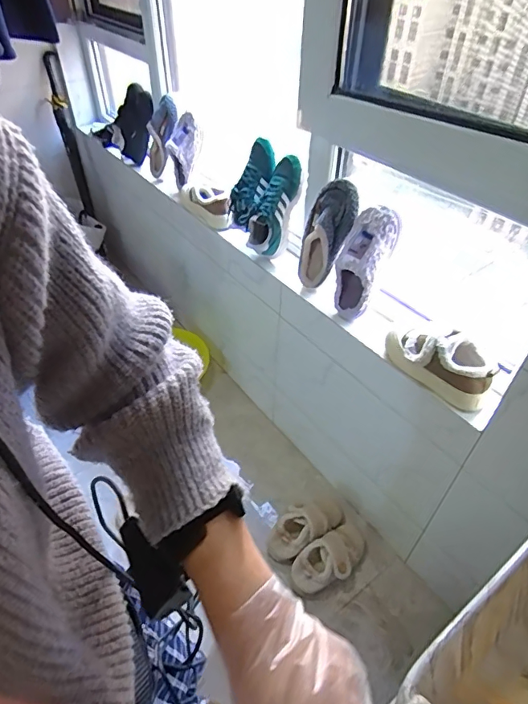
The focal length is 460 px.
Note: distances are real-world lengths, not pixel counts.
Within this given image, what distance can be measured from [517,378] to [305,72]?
0.664 meters

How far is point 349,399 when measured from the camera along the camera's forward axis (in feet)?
3.965

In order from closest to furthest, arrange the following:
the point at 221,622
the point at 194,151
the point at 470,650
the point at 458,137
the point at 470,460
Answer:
the point at 221,622 → the point at 470,650 → the point at 458,137 → the point at 470,460 → the point at 194,151

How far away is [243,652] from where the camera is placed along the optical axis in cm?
28.9

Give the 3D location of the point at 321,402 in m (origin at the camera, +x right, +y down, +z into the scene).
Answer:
(0.163, 0.144, 1.332)

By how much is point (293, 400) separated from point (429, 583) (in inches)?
23.73

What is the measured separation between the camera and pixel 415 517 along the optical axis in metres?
1.192

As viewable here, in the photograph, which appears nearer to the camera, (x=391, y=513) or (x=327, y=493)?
(x=391, y=513)

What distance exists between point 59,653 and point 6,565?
0.277ft

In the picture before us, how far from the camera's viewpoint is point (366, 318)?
3.639 ft

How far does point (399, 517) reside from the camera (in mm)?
1244

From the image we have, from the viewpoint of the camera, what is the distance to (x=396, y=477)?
1189 millimetres

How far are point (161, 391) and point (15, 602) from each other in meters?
0.143

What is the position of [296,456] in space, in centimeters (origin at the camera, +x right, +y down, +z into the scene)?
(10.3, 34.0, 150.6)

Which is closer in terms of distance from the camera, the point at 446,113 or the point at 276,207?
the point at 446,113

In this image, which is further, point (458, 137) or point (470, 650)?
point (458, 137)

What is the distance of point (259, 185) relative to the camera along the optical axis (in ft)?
3.984

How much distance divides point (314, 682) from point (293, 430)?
1.229 meters

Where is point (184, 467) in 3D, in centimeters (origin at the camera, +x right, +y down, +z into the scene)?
(-5.6, 8.1, 32.2)

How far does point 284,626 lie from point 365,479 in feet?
3.446

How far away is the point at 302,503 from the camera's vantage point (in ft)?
4.356

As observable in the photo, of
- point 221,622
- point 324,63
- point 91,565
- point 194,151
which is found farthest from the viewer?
point 194,151

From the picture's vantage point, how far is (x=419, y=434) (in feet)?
3.449
